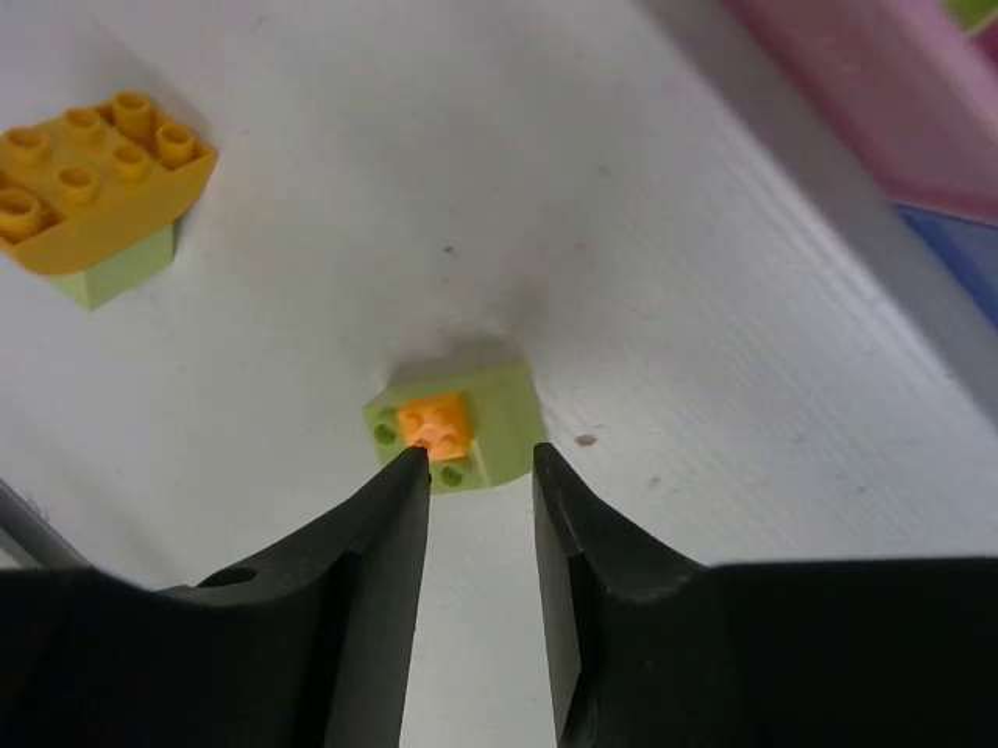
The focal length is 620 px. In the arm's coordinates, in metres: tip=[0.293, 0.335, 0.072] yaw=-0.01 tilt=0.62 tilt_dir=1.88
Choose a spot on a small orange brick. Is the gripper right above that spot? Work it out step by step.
Small orange brick: pixel (434, 424)
Spot straight below the gripper: (504, 419)
Error right in the picture ≈ -0.017 m
Error up in the picture ≈ 0.002 m
Picture right, in the arm's axes = (cos(yaw), sin(yaw)) = (cos(-0.01), sin(-0.01)) = (1.000, -0.010)
Picture up, in the arm's axes = (-sin(yaw), cos(yaw)) = (0.010, 1.000)
Move = error right · picture right + error up · picture up = -0.017 · (1.000, -0.010) + 0.002 · (0.010, 1.000) = (-0.017, 0.002) m
Goal = tip + move = (0.293, 0.335) + (-0.017, 0.002) = (0.276, 0.337) m
Distance to move = √((-0.017)² + 0.002²) = 0.017 m
Lined up (within 0.02 m)? 0.017 < 0.02, so yes
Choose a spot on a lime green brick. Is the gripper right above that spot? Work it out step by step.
Lime green brick: pixel (91, 287)
Spot straight below the gripper: (504, 419)
Error right in the picture ≈ -0.116 m
Error up in the picture ≈ 0.038 m
Picture right, in the arm's axes = (cos(yaw), sin(yaw)) = (cos(-0.01), sin(-0.01)) = (1.000, -0.010)
Picture up, in the arm's axes = (-sin(yaw), cos(yaw)) = (0.010, 1.000)
Move = error right · picture right + error up · picture up = -0.116 · (1.000, -0.010) + 0.038 · (0.010, 1.000) = (-0.116, 0.039) m
Goal = tip + move = (0.293, 0.335) + (-0.116, 0.039) = (0.177, 0.374) m
Distance to move = √((-0.116)² + 0.039²) = 0.122 m
Lined up (within 0.02 m)? 0.122 ≥ 0.02, so no
